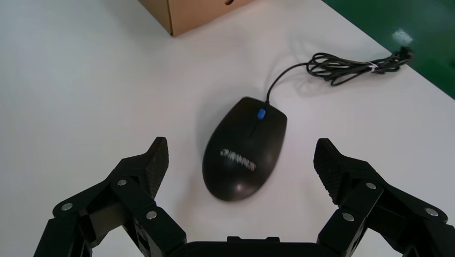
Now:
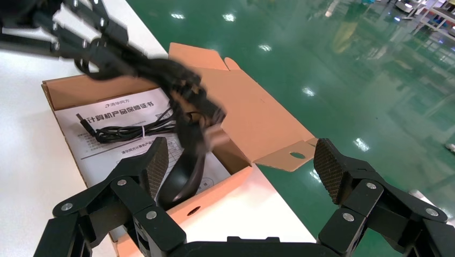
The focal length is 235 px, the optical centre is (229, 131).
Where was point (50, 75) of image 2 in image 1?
out of view
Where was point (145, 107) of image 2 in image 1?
out of view
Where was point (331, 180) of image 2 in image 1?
on the gripper
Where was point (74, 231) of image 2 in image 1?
on the gripper
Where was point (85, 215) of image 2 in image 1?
on the gripper
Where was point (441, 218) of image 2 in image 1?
on the gripper
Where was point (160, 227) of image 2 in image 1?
on the gripper
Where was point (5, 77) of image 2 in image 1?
out of view
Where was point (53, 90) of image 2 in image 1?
out of view
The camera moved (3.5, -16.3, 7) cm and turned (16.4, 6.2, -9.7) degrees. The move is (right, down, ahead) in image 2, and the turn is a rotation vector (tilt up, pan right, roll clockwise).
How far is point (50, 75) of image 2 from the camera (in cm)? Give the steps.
In image 1: out of view, so can't triangulate
Depth by eye ≈ 38.5 cm
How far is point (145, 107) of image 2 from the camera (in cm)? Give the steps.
In image 1: out of view, so can't triangulate
Depth by eye ≈ 36.3 cm
